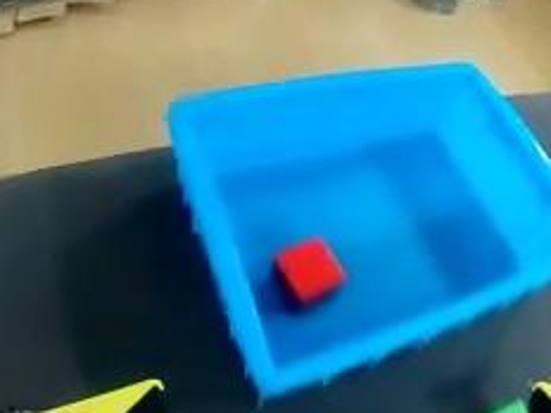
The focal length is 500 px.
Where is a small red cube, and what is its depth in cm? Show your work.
Location: (309, 274)
Opposite edges: (281, 286), (336, 258)
Apparent size = √((336 - 281)² + (286 - 258)²) = 62 px
True size ≈ 3.4 cm
Distance from the camera = focal length × true size / apparent size = 500 × 3.4 / 62 = 27.4 cm
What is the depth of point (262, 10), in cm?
160.6
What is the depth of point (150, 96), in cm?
128.9
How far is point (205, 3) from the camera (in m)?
1.56
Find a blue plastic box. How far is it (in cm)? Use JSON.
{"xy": [414, 172], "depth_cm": 37.0}
